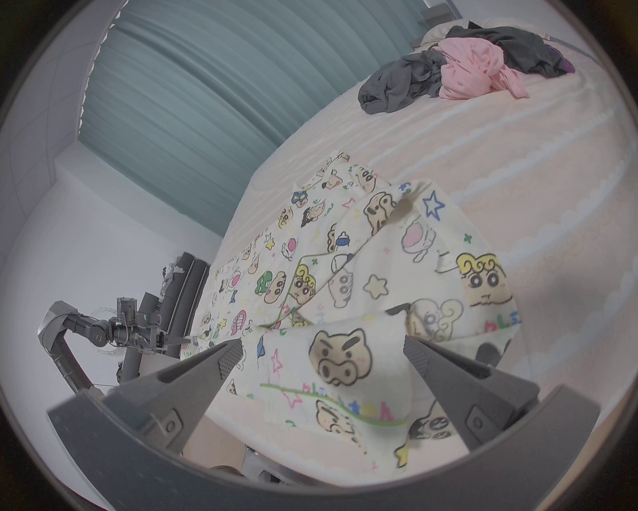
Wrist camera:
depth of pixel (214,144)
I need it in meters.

1.31 m

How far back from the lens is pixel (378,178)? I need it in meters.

0.20 m

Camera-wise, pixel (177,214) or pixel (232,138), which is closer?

pixel (232,138)

